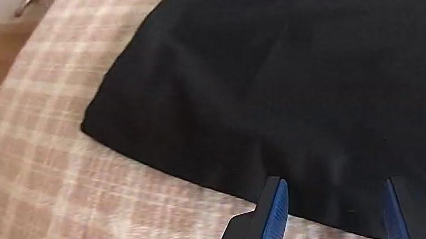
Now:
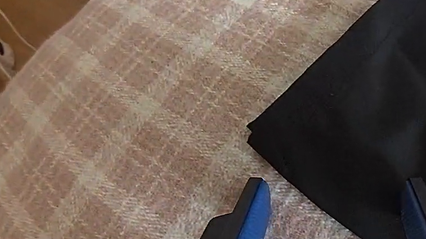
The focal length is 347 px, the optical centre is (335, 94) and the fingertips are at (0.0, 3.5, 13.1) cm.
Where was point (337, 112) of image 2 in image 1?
[124, 97]
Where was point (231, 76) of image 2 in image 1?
[75, 98]
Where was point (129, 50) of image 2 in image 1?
[23, 109]
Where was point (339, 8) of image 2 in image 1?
[134, 27]
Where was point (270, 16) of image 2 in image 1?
[94, 51]
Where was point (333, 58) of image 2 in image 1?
[122, 62]
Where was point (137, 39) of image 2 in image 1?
[26, 100]
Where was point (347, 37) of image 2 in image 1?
[131, 44]
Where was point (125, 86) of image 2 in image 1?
[24, 131]
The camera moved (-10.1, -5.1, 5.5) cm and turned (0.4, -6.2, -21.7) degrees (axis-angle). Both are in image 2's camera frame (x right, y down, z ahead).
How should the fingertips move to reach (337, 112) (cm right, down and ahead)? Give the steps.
Match in image 1: (124, 97)
Lens distortion: too large to triangulate
Depth ≈ 14.6 cm
Right of the camera = (x - centre x) × depth / focal length = (337 - 335) × 14.6 / 347 = 0.1 cm
Down from the camera = (y - centre y) × depth / focal length = (112 - 94) × 14.6 / 347 = 0.8 cm
From the fingertips = (right, down, depth) - fingertips = (0.1, 0.8, 14.6) - (0.0, 3.5, 13.1) = (0.1, -2.7, 1.5) cm
Between the fingers? no
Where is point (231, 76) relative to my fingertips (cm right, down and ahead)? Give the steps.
Match in image 1: (75, 98)
Lens distortion: too large to triangulate
Depth ≈ 15.5 cm
Right of the camera ≈ -4.8 cm
Down from the camera ≈ -0.8 cm
From the fingertips = (right, down, depth) - fingertips = (-4.8, -0.8, 15.5) - (0.0, 3.5, 13.1) = (-4.8, -4.3, 2.4) cm
Between the fingers? no
